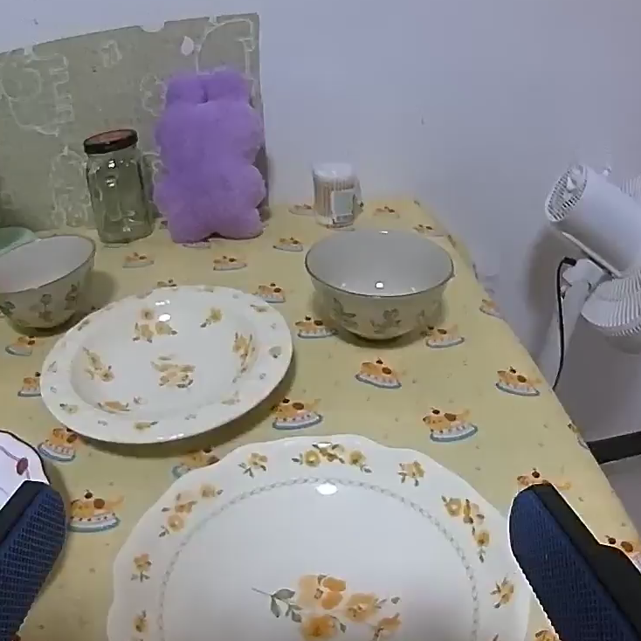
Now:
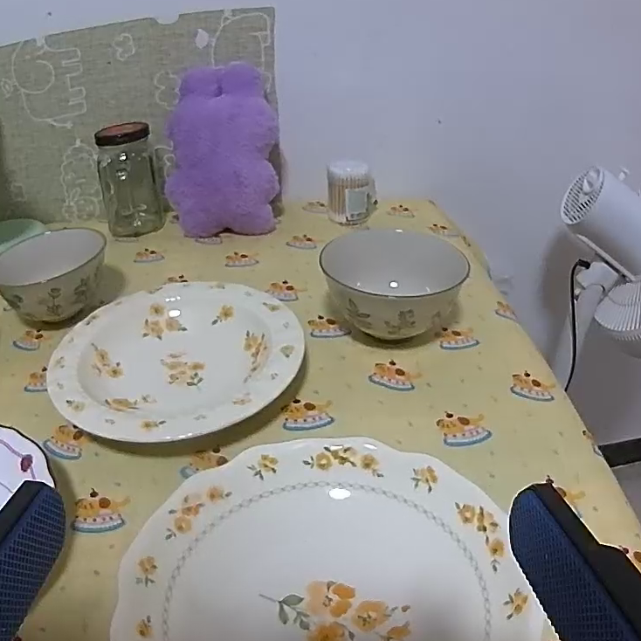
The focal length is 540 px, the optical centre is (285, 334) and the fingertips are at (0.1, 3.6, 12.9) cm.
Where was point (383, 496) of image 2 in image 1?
[371, 491]
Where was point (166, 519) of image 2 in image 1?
[159, 517]
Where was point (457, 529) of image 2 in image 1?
[443, 521]
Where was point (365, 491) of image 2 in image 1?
[353, 486]
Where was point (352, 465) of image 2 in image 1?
[340, 461]
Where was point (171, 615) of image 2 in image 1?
[166, 609]
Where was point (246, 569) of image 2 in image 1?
[238, 564]
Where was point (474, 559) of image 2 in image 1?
[461, 550]
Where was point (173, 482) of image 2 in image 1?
[165, 481]
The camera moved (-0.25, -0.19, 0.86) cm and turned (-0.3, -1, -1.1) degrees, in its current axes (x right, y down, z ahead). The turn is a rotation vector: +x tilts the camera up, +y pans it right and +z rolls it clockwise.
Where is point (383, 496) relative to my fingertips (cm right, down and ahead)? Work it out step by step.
Match in image 1: (371, 491)
Lens distortion: small
Without the rotation = (371, 491) rotated by (0.3, 1, 1.1) degrees = (378, 490)
Disparity in y = 490 − 496 = -6 px, too small to triangulate
Depth by eye ≈ 31.1 cm
Right of the camera ≈ 5.9 cm
Down from the camera ≈ 9.8 cm
Offset = (right, down, depth) − fingertips = (5.9, 9.8, 31.1) − (0.1, 3.6, 12.9) = (5.8, 6.2, 18.2) cm
Between the fingers? no
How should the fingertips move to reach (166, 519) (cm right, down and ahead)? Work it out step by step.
Match in image 1: (159, 517)
Lens distortion: too large to triangulate
Depth by eye ≈ 28.4 cm
Right of the camera ≈ -6.7 cm
Down from the camera ≈ 10.3 cm
Offset = (right, down, depth) − fingertips = (-6.7, 10.3, 28.4) − (0.1, 3.6, 12.9) = (-6.8, 6.7, 15.5) cm
Between the fingers? no
